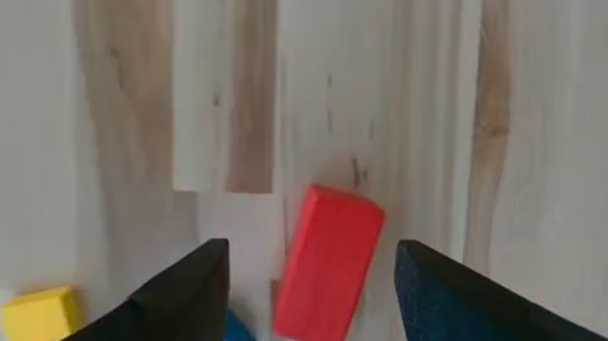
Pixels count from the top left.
the yellow block left or right of hand - Left.
remaining gripper advance to the yellow block - 8.1 cm.
TCP vertical move in camera frame for the yellow block - Down.
